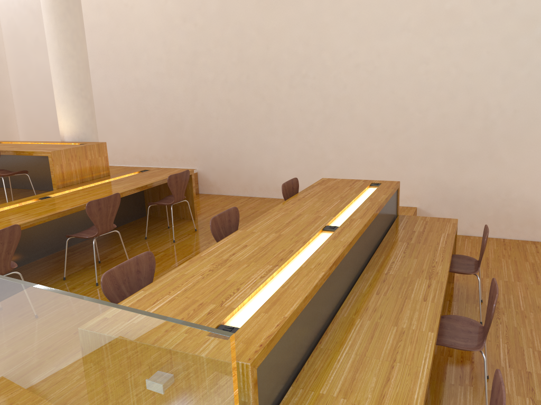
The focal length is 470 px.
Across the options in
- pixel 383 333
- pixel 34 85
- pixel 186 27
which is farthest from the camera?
pixel 34 85

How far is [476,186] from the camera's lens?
215 inches

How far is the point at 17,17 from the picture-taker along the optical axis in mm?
7682

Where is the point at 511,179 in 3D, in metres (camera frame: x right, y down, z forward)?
(2.72, -0.26, 5.28)

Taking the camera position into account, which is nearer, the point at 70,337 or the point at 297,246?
the point at 70,337

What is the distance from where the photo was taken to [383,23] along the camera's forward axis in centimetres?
545

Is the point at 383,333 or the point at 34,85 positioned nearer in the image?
the point at 383,333

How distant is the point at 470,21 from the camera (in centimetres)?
508

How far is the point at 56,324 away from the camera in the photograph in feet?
6.08

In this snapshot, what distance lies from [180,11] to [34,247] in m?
3.81

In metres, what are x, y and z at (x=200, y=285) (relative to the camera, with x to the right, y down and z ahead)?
(-0.33, 0.39, 2.23)

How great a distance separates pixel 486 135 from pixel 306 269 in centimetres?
385

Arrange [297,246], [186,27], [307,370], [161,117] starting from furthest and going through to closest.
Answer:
[161,117] → [186,27] → [297,246] → [307,370]

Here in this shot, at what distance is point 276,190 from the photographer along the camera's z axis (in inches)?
256

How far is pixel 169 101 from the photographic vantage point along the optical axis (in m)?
6.88

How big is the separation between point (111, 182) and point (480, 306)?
12.1 ft

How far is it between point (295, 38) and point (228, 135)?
5.30 ft

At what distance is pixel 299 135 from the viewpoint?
619 centimetres

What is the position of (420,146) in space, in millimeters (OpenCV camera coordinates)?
(1796, -672, 5599)

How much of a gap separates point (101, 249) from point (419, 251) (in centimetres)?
305

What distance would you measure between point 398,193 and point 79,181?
3.25 meters

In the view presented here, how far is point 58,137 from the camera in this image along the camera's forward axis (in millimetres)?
7939

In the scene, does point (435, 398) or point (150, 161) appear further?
point (150, 161)
